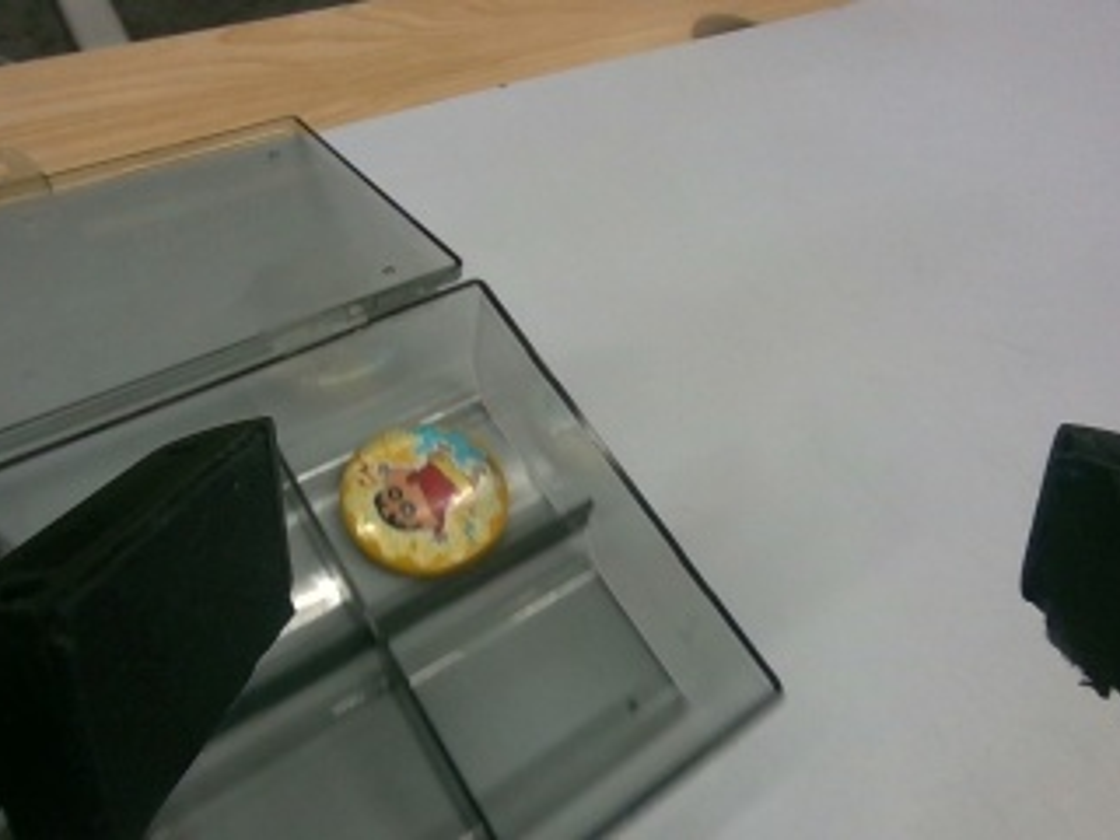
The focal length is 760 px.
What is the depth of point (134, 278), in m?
0.228
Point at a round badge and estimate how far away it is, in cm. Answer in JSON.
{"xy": [421, 495], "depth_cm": 20.4}
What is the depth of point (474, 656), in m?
0.191
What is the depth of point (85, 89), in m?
0.292
